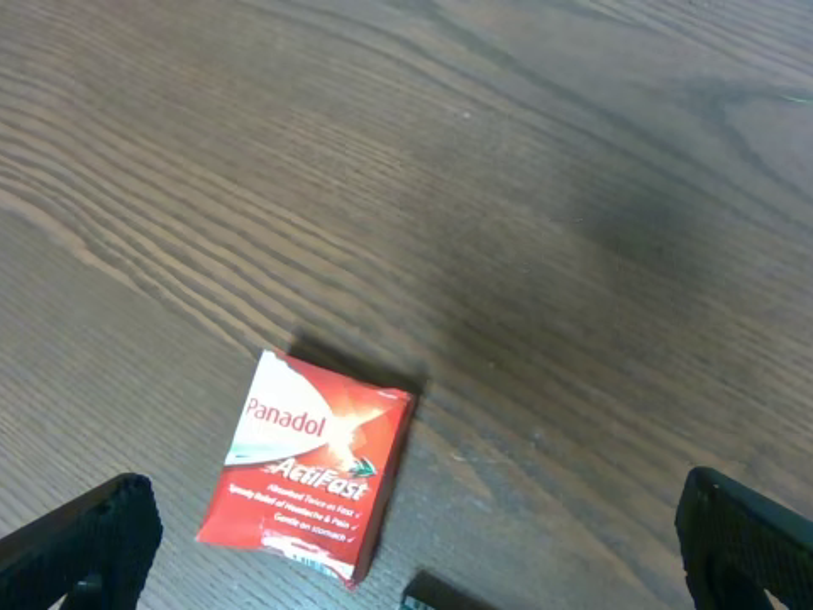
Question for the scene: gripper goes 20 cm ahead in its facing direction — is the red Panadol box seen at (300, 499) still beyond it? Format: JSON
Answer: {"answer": false}
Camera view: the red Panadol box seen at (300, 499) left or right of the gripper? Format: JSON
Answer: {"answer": "left"}
